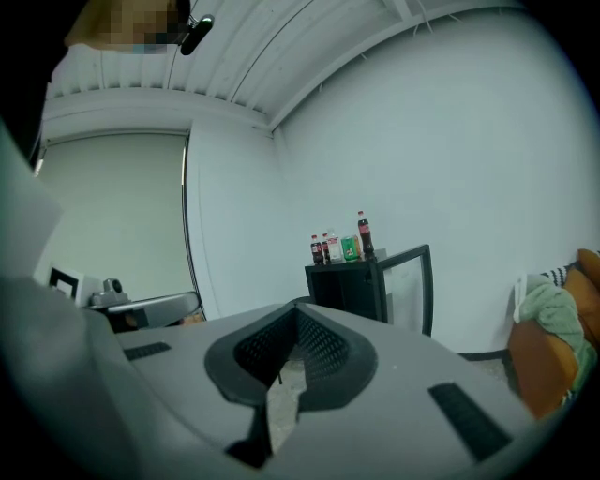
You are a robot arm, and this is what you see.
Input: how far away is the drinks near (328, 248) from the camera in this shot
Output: 0.801 m
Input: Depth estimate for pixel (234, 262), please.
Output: 1.086 m
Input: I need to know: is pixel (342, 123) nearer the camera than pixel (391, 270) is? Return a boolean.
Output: false
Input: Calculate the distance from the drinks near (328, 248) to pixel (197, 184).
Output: 1.135 m
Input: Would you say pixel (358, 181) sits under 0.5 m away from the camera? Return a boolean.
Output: false
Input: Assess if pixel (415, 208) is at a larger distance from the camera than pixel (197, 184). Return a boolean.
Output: false
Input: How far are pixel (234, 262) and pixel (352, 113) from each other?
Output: 1.624 m
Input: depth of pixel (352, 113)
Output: 0.970 m
